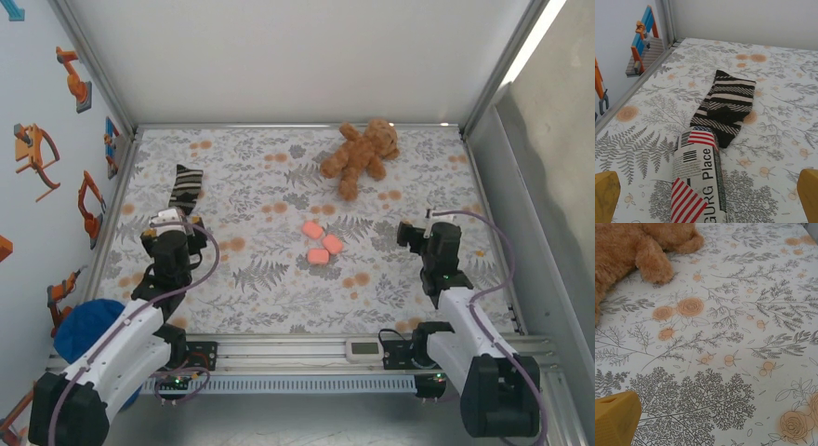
To point right at the teddy bear near column 624, row 260, I need to shift 6.6 inches left and 2.0 inches up.
In this image, the depth of the teddy bear near column 624, row 260 is roughly 11.1 inches.
